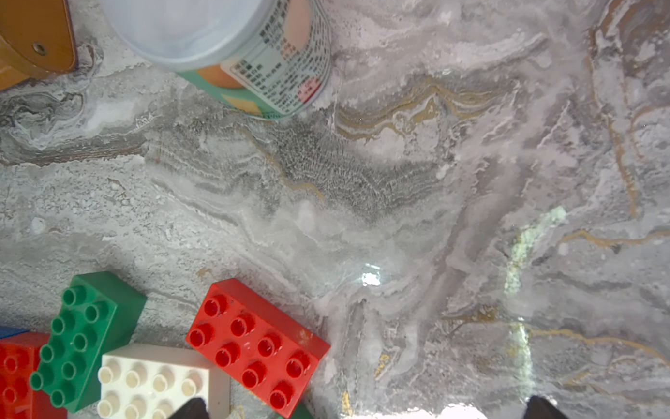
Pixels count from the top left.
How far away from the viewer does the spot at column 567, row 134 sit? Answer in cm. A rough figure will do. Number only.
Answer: 14
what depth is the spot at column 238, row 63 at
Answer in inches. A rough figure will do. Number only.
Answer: 5
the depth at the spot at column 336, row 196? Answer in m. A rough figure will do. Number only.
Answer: 0.17
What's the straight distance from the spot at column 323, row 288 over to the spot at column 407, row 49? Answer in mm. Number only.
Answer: 119
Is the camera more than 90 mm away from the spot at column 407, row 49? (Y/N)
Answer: Y
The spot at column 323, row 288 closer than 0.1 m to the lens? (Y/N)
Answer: N
